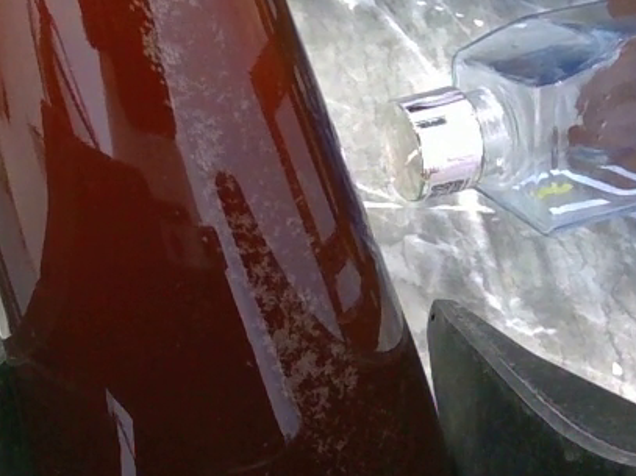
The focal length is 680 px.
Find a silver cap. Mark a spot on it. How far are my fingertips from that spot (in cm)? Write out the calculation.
Where the fingertips would meet: pixel (261, 316), depth ≈ 14.9 cm
Silver cap: pixel (433, 131), depth ≈ 20.6 cm
Forward = object depth − fingertip depth = 20.6 − 14.9 = 5.7 cm
Right of the fingertips ≈ 5.0 cm
Down from the fingertips ≈ -4.9 cm
Straight-line distance = √(forward² + right² + down²) = √(5.7² + 5.0² + (-4.9)²) = 9.0 cm
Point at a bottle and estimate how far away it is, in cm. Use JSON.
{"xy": [622, 102], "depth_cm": 20.5}
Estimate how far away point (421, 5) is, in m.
0.33
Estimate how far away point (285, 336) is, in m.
0.08
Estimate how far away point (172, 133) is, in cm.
7.4
